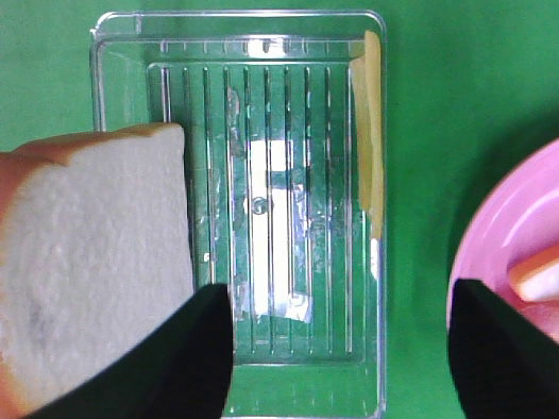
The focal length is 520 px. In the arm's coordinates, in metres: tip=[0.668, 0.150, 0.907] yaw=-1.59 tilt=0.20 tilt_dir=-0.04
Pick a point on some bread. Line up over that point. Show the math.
Bread: at (84, 258)
Where the gripper would land: (330, 189)
Offset right in the picture ~ -0.092 m
Offset up in the picture ~ -0.012 m
Picture right, in the arm's axes = (cos(yaw), sin(yaw)) = (cos(-1.59), sin(-1.59)) = (-0.019, -1.000)
Picture up, in the arm's axes = (-sin(yaw), cos(yaw)) = (1.000, -0.019)
Move = offset right * picture right + offset up * picture up = -0.092 * (-0.019, -1.000) + (-0.012) * (1.000, -0.019) = (-0.010, 0.092) m
New position = tip + move = (0.668, 0.150) + (-0.010, 0.092) = (0.658, 0.242) m
Length of the move = sqrt((-0.010)**2 + 0.092**2) = 0.093 m
Lined up already (within 0.02 m)? 0.093 >= 0.02, so no
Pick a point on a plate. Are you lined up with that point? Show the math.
Plate: at (501, 227)
Where the gripper would land: (330, 189)
Offset right in the picture ~ 0.091 m
Offset up in the picture ~ -0.016 m
Picture right, in the arm's axes = (cos(yaw), sin(yaw)) = (cos(-1.59), sin(-1.59)) = (-0.019, -1.000)
Picture up, in the arm's axes = (-sin(yaw), cos(yaw)) = (1.000, -0.019)
Move = offset right * picture right + offset up * picture up = 0.091 * (-0.019, -1.000) + (-0.016) * (1.000, -0.019) = (-0.018, -0.091) m
New position = tip + move = (0.668, 0.150) + (-0.018, -0.091) = (0.650, 0.059) m
Length of the move = sqrt((-0.018)**2 + (-0.091)**2) = 0.093 m
Lined up (within 0.02 m)? 0.093 >= 0.02, so no
